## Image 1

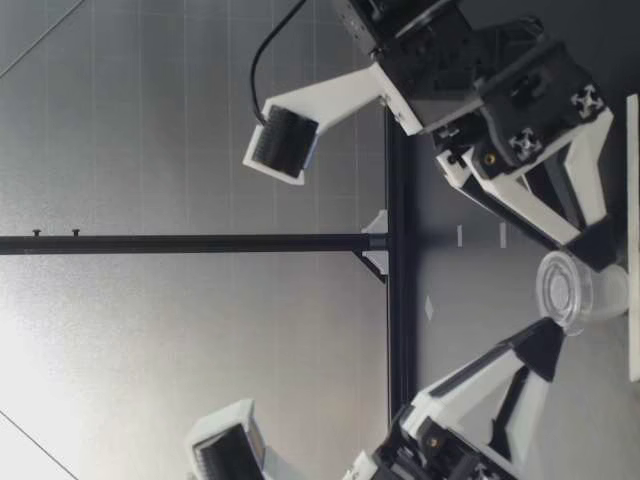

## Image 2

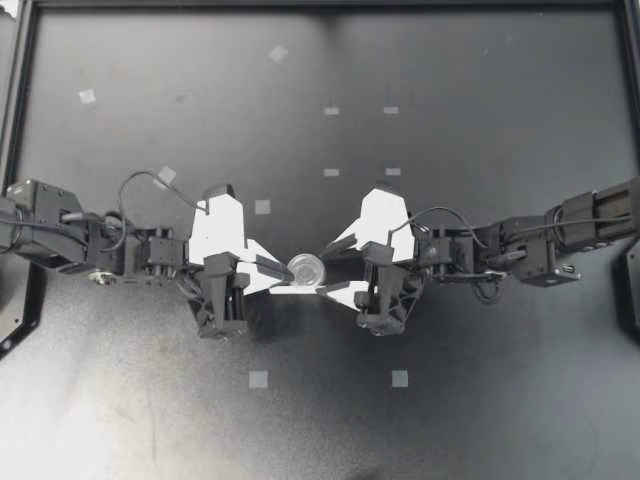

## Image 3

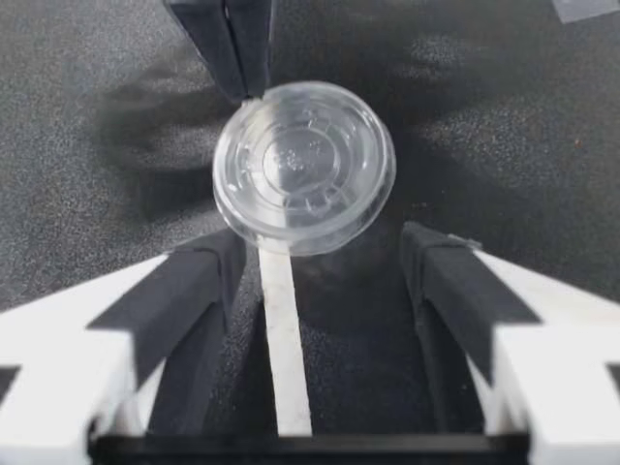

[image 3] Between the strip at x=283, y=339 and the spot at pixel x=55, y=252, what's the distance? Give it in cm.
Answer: 7.4 centimetres
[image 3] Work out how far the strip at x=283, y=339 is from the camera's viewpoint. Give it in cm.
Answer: 15.9 centimetres
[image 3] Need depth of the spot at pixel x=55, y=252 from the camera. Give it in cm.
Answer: 18.0 centimetres
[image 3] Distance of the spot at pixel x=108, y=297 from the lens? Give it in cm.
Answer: 8.1 centimetres
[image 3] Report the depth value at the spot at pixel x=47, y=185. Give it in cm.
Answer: 18.9 centimetres
